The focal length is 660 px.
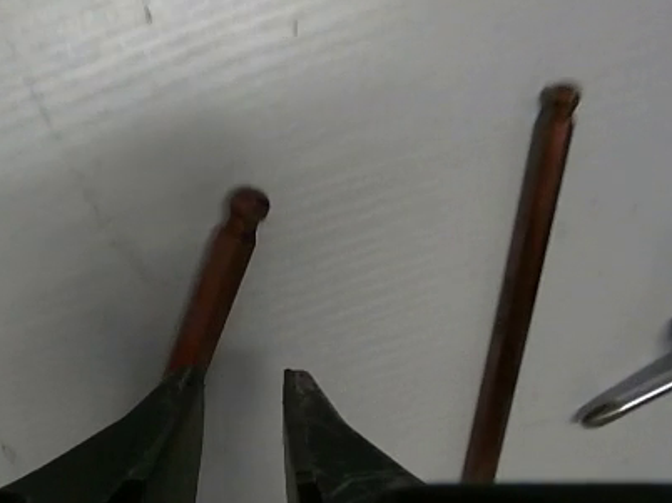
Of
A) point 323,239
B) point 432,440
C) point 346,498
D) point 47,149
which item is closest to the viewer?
point 346,498

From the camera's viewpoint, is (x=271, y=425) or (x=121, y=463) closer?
(x=121, y=463)

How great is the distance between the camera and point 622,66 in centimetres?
19.9

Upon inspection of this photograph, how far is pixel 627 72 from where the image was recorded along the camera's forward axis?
7.86 inches

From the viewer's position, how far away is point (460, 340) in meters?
0.202

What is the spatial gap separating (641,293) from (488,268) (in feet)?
0.175

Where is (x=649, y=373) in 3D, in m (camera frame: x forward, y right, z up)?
(0.223, 0.102, -0.040)

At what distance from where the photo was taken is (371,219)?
18.7cm

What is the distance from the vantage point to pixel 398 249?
191 mm

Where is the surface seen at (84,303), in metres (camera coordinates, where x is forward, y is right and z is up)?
(0.170, -0.067, -0.014)

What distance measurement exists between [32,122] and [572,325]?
6.56 inches

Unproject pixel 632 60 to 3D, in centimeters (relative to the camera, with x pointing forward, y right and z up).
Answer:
(19.9, 8.3, 5.3)

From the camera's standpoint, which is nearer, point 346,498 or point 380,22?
point 346,498

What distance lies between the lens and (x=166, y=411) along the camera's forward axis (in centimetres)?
10.9

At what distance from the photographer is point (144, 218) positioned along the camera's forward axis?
0.558 feet

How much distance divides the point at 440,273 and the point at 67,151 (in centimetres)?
10.8

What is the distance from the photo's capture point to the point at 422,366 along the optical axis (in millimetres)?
200

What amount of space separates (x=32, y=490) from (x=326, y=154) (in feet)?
0.408

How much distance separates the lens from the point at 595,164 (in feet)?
0.664

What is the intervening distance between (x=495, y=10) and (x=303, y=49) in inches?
2.10

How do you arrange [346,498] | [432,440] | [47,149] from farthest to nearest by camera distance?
[432,440] > [47,149] > [346,498]

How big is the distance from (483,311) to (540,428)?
0.154ft
